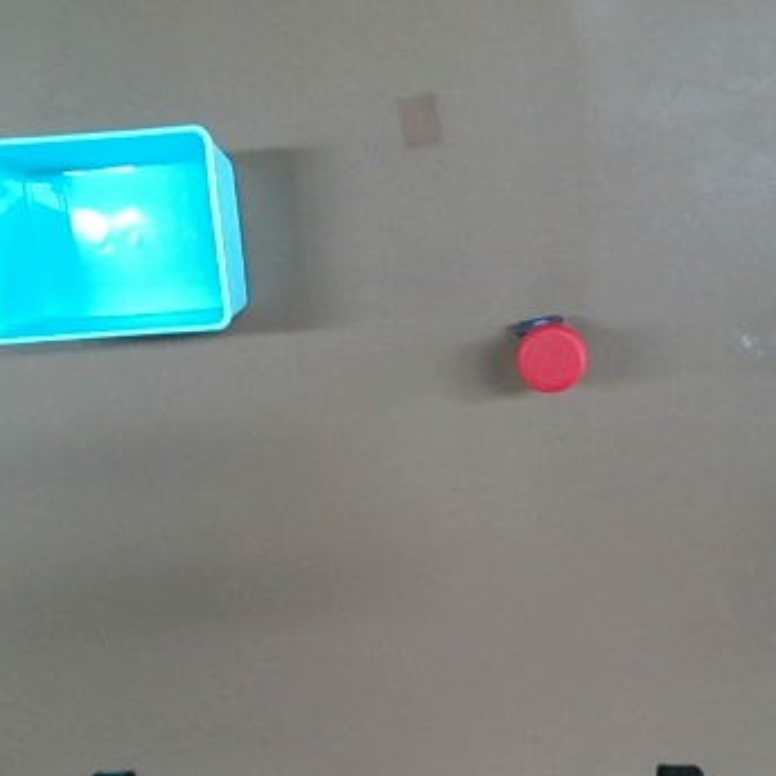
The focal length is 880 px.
A gripper closing on the red button needs an opening of about 0.037 m.
